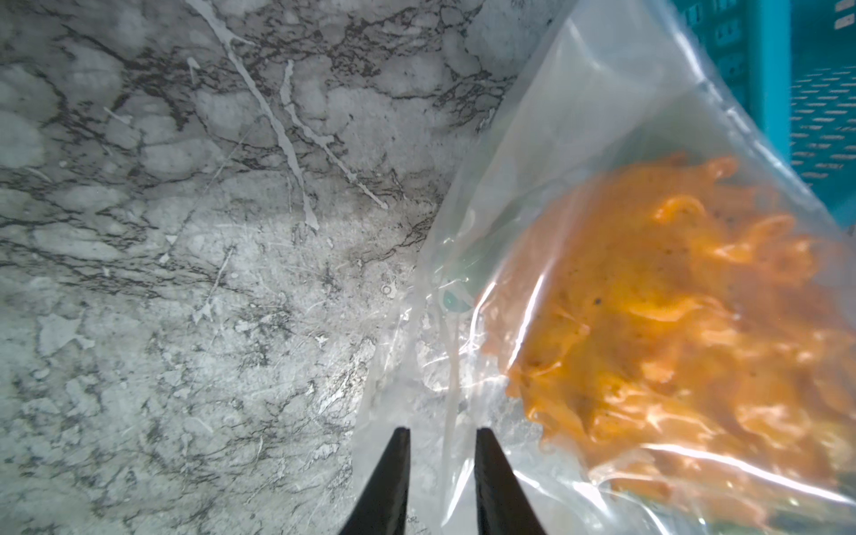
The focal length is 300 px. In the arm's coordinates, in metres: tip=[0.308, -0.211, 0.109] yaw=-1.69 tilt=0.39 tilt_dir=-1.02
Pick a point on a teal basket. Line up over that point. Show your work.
Teal basket: at (765, 39)
Going straight down, the gripper lands at: (389, 324)
Offset right in the image ~ 0.103 m
Offset up in the image ~ 0.115 m
Image right, in the arm's axes = (cos(yaw), sin(yaw)) = (cos(-1.69), sin(-1.69)) = (-0.119, -0.993)
Image up, in the arm's axes = (-sin(yaw), cos(yaw)) = (0.993, -0.119)
Move = offset right * image right + offset up * image up = 0.103 * (-0.119, -0.993) + 0.115 * (0.993, -0.119) = (0.102, -0.116) m
New position = tip + move = (0.308, -0.211) + (0.102, -0.116) = (0.410, -0.327) m
Length of the move = sqrt(0.102**2 + (-0.116)**2) = 0.154 m
Lined up before the move (within 0.02 m)? 0.154 >= 0.02, so no
